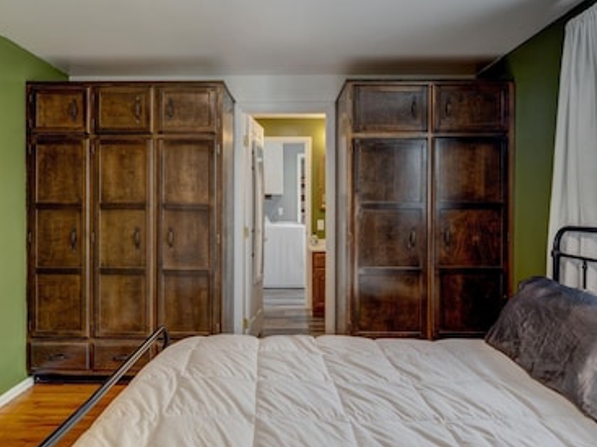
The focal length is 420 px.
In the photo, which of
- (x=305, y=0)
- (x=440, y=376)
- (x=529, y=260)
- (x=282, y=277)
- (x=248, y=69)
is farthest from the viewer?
(x=282, y=277)

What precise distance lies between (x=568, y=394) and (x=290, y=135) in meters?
4.94

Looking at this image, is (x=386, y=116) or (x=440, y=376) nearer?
(x=440, y=376)

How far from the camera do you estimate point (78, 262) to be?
314 centimetres

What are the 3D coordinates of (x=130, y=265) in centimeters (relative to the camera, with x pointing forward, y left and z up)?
(316, 129, -32)

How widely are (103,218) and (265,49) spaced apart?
1.79 meters

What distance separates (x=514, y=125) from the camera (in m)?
3.19

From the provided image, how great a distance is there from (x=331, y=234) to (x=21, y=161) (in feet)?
8.37

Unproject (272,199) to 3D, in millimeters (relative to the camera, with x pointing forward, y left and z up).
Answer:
(7036, 455, 420)

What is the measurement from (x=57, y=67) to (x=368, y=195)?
2838mm

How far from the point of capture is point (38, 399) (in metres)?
2.96

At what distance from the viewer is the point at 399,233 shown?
323cm

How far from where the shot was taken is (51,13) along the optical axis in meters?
2.49

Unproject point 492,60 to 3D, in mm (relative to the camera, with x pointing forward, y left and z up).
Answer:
(3425, -1567, 1327)

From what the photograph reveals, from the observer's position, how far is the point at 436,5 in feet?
8.07

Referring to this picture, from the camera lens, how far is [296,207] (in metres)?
7.09

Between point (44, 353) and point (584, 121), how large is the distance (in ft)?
12.8

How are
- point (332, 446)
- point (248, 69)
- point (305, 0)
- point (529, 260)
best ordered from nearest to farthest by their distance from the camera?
point (332, 446) < point (305, 0) < point (529, 260) < point (248, 69)

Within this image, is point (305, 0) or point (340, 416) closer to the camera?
point (340, 416)

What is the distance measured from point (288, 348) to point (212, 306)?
138cm

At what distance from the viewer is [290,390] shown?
4.97 feet

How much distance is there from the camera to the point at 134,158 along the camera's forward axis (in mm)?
3145

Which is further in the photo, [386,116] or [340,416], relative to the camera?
[386,116]
